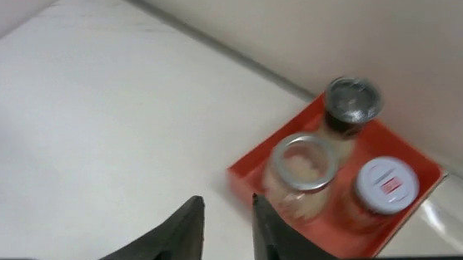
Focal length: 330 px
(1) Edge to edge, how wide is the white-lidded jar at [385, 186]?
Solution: 0.05 metres
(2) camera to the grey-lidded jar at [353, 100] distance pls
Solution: 0.35 metres
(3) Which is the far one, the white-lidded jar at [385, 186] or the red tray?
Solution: The red tray
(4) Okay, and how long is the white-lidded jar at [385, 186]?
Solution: 0.11 metres
